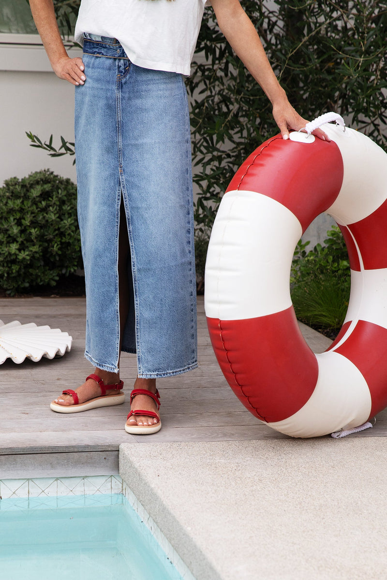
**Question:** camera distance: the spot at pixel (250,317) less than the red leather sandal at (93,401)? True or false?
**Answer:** true

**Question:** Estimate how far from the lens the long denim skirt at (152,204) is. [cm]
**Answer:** 236.9 centimetres

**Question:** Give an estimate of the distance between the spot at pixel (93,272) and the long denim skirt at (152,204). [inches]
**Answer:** 10.1 inches

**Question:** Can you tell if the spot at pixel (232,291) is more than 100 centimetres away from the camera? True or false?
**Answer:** true

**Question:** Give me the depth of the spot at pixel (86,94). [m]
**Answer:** 2.399 metres

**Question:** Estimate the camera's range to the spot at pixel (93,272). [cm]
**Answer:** 245.5 centimetres

